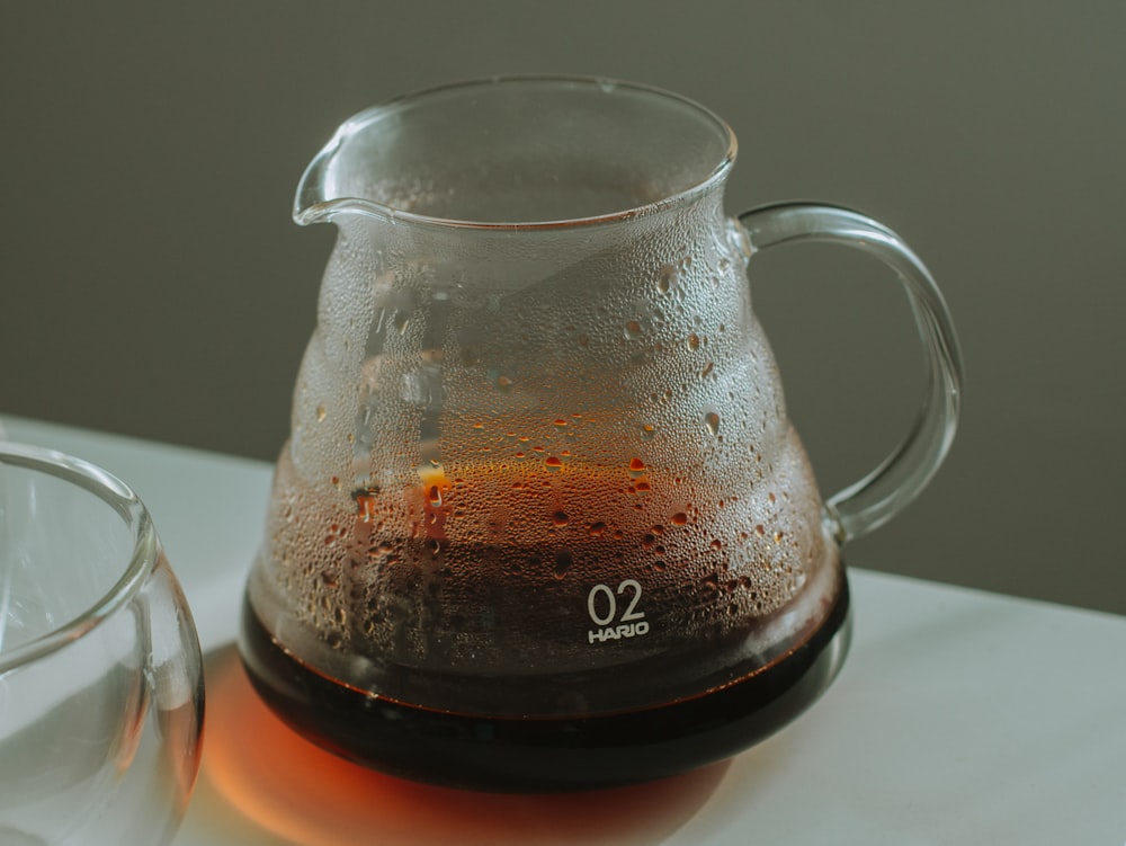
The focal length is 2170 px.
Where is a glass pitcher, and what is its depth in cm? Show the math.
Position in the image: (556, 450)
Endpoints: (534, 787), (579, 83)
Apparent span = √((579 − 534)² + (787 − 83)²) = 705 px
Actual span ≈ 13.2 cm
Distance = focal length × actual span / apparent span = 2170 × 13.2 / 705 = 40.6 cm
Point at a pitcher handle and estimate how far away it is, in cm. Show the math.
Position in the image: (935, 341)
Endpoints: (837, 206), (918, 493)
Apparent span = √((918 − 837)² + (493 − 206)²) = 298 px
Actual span ≈ 6.2 cm
Distance = focal length × actual span / apparent span = 2170 × 6.2 / 298 = 45.1 cm
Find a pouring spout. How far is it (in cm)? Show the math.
Position in the image: (333, 181)
Endpoints: (319, 222), (362, 113)
Apparent span = √((362 − 319)² + (222 − 113)²) = 117 px
Actual span ≈ 2.2 cm
Distance = focal length × actual span / apparent span = 2170 × 2.2 / 117 = 40.8 cm
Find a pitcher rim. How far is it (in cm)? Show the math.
Position in the image: (391, 212)
Endpoints: (300, 181), (735, 144)
Apparent span = √((735 − 300)² + (181 − 144)²) = 437 px
Actual span ≈ 8.1 cm
Distance = focal length × actual span / apparent span = 2170 × 8.1 / 437 = 40.2 cm
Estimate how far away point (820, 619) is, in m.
0.430
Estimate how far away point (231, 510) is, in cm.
54.5
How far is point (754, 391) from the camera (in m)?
0.423
